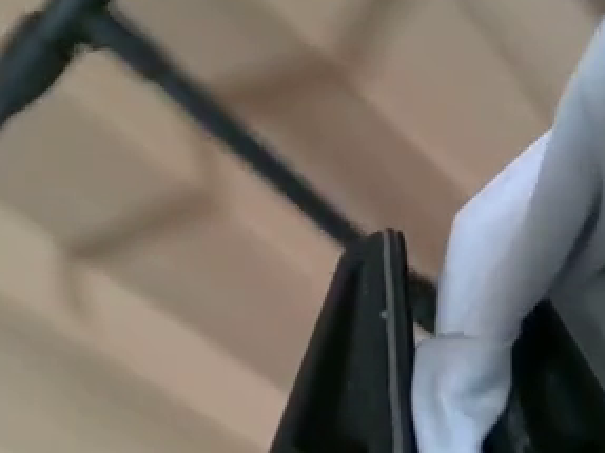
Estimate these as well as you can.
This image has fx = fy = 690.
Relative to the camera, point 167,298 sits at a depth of 674 millimeters.
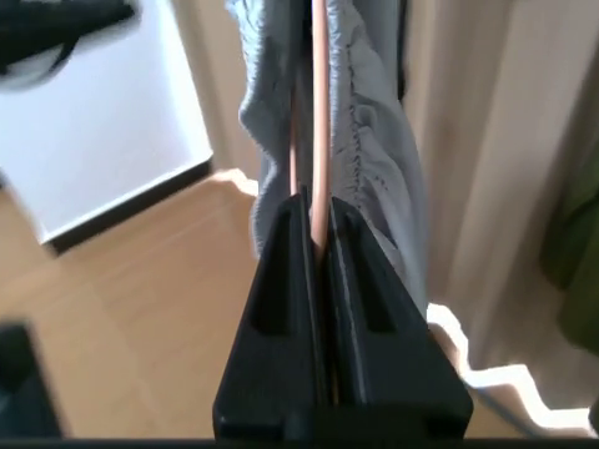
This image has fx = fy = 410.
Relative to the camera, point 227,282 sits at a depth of 1530 millimeters.
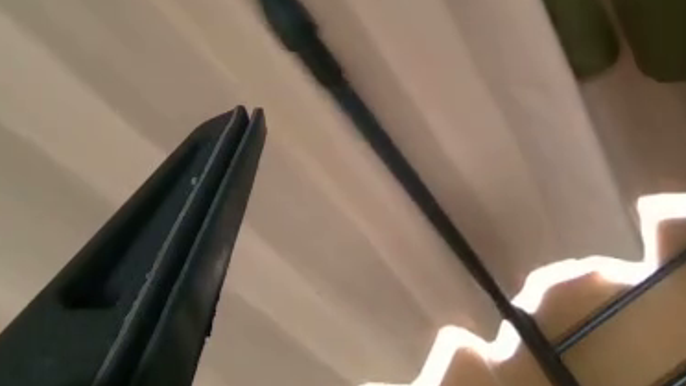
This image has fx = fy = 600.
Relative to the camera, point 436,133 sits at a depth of 935 millimeters.
